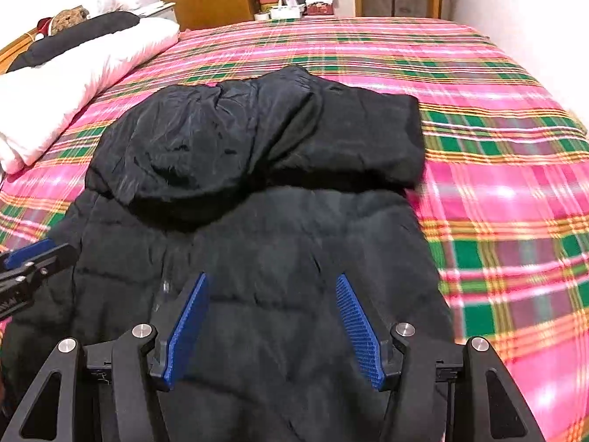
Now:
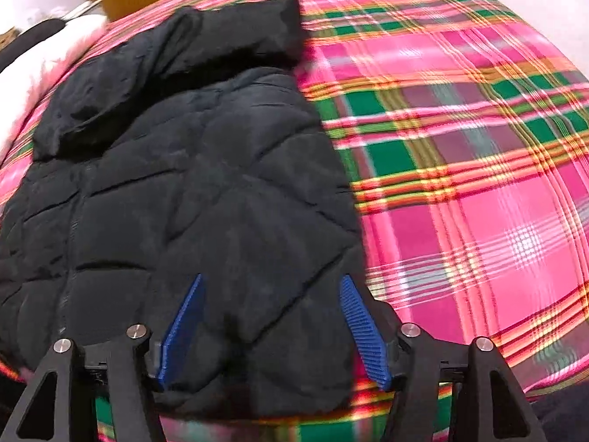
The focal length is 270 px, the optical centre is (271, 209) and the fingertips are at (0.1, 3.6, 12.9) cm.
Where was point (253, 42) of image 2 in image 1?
[384, 161]
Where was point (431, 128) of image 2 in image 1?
[512, 292]
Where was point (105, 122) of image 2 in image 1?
[200, 201]
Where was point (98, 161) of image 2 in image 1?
[189, 249]
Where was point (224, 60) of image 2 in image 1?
[350, 172]
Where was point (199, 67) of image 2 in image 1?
[321, 170]
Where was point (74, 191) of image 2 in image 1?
[153, 273]
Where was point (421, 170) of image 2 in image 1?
[498, 334]
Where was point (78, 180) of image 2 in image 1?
[160, 262]
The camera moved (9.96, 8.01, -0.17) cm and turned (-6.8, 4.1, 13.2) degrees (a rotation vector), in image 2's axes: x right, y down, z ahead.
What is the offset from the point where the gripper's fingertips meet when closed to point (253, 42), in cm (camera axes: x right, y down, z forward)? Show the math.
Match in image 1: (384, 161)
Lens distortion: too large to triangulate
Depth ≈ 25.3 cm
Right of the camera ≈ -2.0 cm
Down from the camera ≈ -18.1 cm
From the fingertips = (right, down, depth) - fingertips = (-2.0, -18.1, 25.3) - (0.1, 3.6, 12.9) = (-2.1, -21.7, 12.4) cm
Between the fingers? no
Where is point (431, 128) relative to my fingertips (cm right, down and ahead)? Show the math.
Match in image 1: (512, 292)
Lens distortion: too large to triangulate
Depth ≈ 21.0 cm
Right of the camera ≈ 14.9 cm
Down from the camera ≈ -7.5 cm
From the fingertips = (right, down, depth) - fingertips = (14.9, -7.5, 21.0) - (0.1, 3.6, 12.9) = (14.8, -11.1, 8.1) cm
Between the fingers? no
